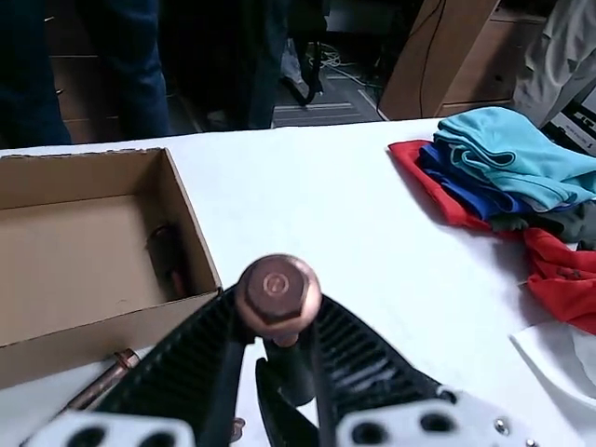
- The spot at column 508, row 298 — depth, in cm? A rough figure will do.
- I'd say 43 cm.
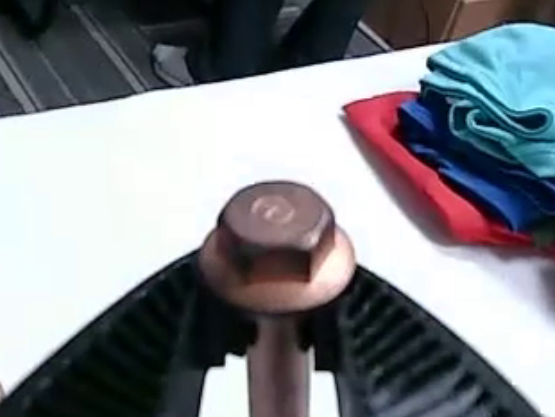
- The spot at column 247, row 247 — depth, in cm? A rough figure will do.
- I'd say 12 cm.
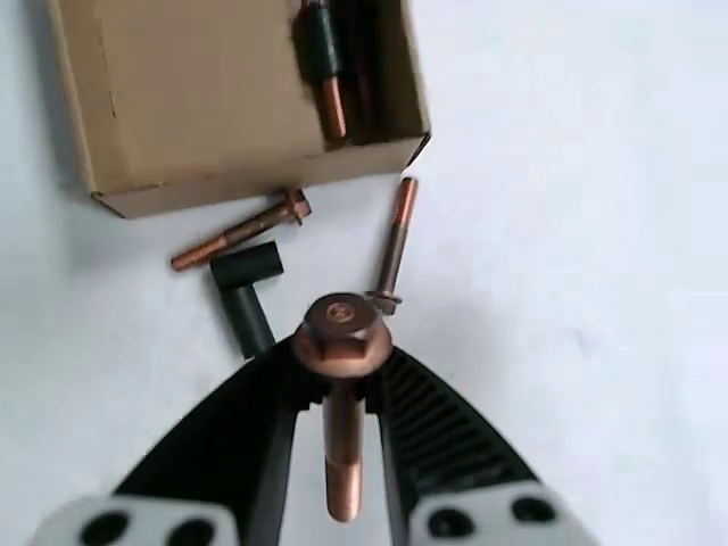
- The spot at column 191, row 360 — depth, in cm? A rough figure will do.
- I'd say 26 cm.
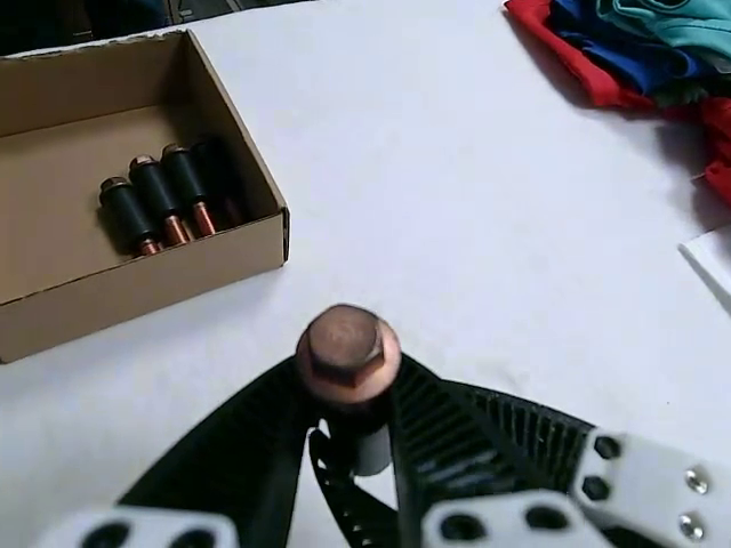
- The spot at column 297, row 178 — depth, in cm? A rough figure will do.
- I'd say 35 cm.
